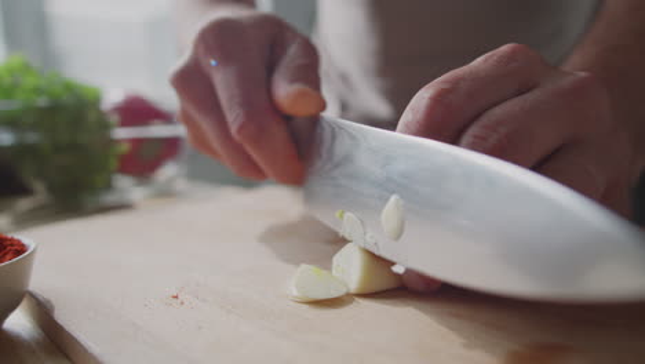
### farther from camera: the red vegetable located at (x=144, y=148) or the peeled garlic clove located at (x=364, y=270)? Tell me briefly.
The red vegetable is the more distant one.

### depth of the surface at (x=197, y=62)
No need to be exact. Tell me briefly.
Close to 35 centimeters.

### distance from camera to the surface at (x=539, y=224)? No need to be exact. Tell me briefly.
It's 20 centimeters away.

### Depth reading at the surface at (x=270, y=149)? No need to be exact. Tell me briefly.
Somewhere near 34 centimeters.

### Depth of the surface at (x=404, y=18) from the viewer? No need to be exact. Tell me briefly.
About 39 centimeters from the camera.

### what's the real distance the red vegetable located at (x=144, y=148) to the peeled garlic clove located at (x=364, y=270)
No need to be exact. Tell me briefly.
My estimate is 30 centimeters.

